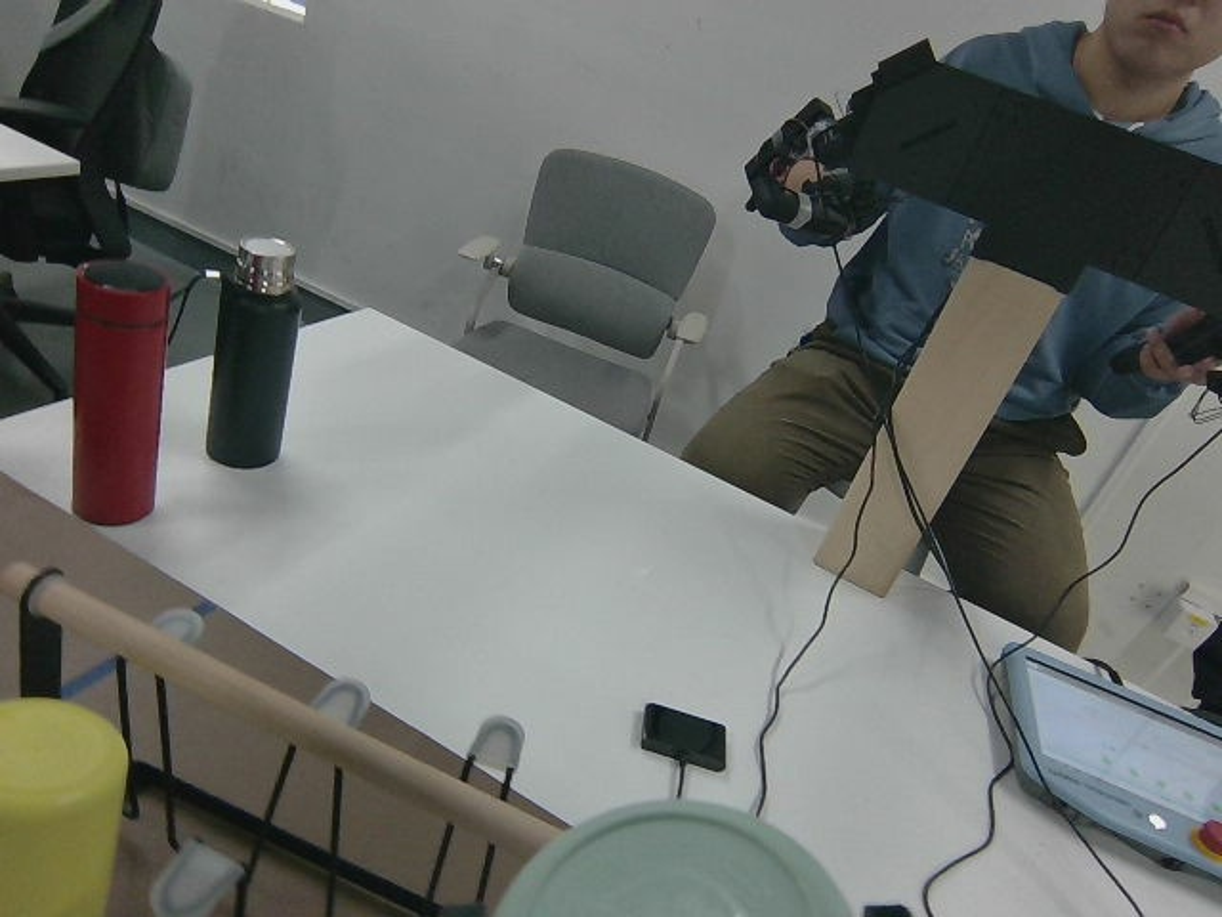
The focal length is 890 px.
Could you tell me how long the dark bottle at (260, 306) is in the real world, in m? Just the number. Answer: 0.230
